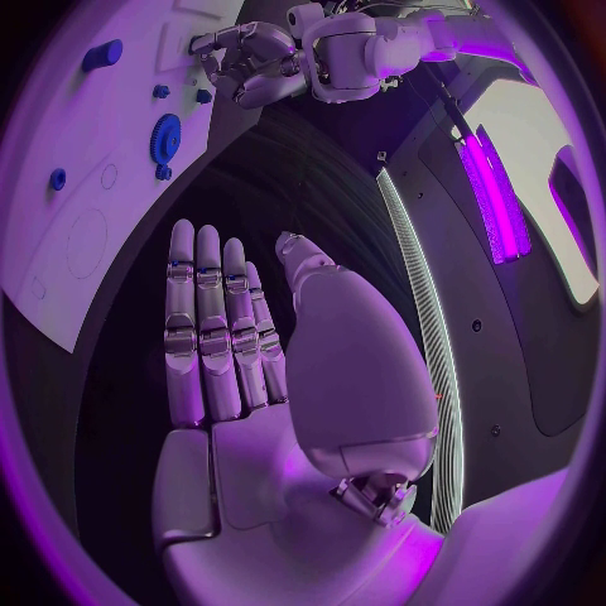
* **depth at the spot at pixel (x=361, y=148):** 228cm
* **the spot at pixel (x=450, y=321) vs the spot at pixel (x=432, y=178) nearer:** the spot at pixel (x=450, y=321)
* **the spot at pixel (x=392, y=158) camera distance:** 225cm
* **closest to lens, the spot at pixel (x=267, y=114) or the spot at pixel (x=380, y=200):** the spot at pixel (x=267, y=114)
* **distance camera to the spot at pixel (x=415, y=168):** 169cm
